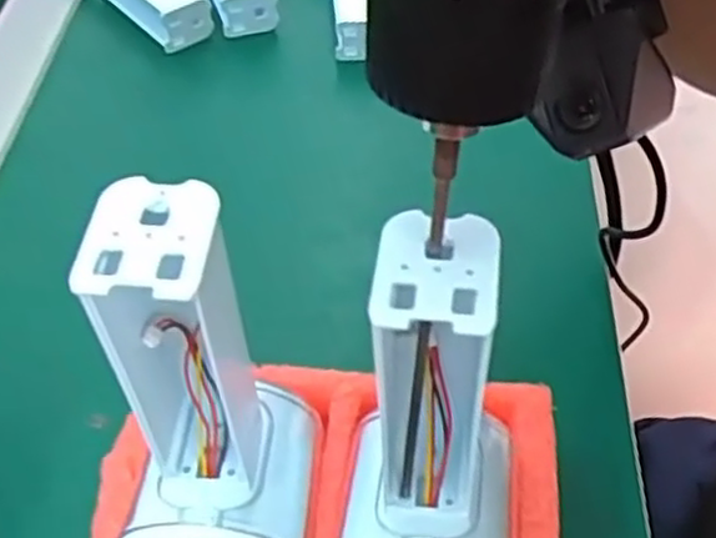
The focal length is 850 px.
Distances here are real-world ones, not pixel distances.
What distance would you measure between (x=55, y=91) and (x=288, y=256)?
0.17 m

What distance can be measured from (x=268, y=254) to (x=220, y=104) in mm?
114

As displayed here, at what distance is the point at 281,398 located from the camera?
0.905ft

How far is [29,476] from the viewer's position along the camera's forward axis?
1.087ft

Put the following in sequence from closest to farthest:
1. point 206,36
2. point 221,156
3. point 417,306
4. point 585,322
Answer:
1. point 417,306
2. point 585,322
3. point 221,156
4. point 206,36

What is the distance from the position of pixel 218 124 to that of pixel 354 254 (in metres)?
0.12

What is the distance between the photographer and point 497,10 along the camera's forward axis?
0.427 feet

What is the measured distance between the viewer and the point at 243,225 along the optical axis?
427 mm

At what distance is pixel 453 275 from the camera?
178 millimetres

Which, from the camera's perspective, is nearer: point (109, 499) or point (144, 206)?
point (144, 206)

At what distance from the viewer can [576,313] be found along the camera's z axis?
0.31 metres

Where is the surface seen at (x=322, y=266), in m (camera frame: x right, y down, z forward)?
(-0.017, -0.001, 0.404)

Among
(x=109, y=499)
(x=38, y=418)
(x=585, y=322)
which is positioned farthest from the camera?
(x=38, y=418)

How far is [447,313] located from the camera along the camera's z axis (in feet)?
0.56

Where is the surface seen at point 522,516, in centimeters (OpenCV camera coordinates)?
(5.3, 7.9, 26.9)

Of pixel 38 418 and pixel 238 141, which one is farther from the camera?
pixel 238 141

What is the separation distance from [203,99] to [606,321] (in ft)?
0.90

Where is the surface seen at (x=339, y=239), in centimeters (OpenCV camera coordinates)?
(-0.8, -1.4, 41.1)

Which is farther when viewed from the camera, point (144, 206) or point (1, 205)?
point (1, 205)

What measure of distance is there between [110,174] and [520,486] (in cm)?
27.5

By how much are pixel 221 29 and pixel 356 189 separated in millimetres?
146

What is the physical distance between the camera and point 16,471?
13.08 inches

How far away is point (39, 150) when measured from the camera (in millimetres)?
445
